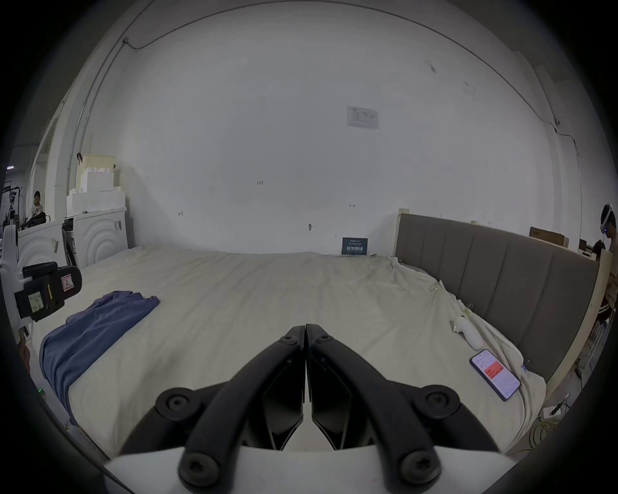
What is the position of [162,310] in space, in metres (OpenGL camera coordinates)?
(-0.461, -0.197, -0.433)

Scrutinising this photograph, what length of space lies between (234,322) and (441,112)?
1.912 meters

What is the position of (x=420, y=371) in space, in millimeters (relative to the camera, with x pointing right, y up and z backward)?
(239, -266, -286)

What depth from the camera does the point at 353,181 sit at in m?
1.122

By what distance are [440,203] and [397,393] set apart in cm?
152.3

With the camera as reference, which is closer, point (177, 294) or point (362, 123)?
point (177, 294)

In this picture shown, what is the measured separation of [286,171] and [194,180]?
0.677 m

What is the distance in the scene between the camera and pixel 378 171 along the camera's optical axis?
1104mm

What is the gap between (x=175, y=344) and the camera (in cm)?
32.3

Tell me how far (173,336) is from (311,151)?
1.174 metres

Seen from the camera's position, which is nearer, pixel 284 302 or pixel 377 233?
pixel 284 302

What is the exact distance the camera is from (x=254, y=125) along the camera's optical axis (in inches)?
40.14

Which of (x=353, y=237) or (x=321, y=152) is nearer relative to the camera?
(x=321, y=152)

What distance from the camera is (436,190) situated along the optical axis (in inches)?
44.30

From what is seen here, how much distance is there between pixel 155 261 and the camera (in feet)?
2.694

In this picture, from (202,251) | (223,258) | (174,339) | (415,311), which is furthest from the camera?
(202,251)

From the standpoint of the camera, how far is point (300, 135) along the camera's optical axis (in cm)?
104.7

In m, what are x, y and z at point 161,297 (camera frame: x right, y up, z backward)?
(-0.526, -0.176, -0.496)

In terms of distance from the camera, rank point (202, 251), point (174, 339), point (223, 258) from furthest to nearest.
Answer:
1. point (202, 251)
2. point (223, 258)
3. point (174, 339)

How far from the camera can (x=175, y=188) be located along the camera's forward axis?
1.101 m

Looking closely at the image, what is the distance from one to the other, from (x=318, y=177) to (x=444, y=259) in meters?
0.857

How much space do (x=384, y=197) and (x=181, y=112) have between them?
1.703 meters

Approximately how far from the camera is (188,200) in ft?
3.694
